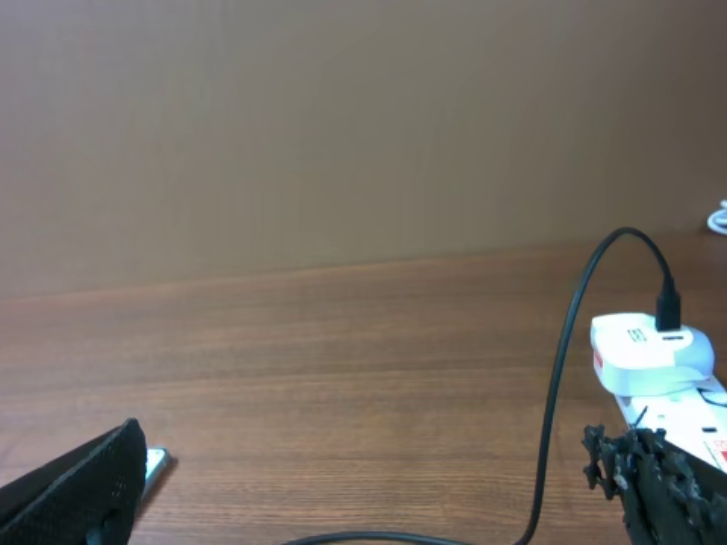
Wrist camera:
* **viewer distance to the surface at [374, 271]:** 61.2 centimetres
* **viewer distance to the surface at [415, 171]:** 58.8 centimetres
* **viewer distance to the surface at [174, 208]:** 64.7 centimetres
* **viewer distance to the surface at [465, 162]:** 57.6 centimetres
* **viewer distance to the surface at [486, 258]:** 59.5 centimetres
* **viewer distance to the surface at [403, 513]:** 29.5 centimetres
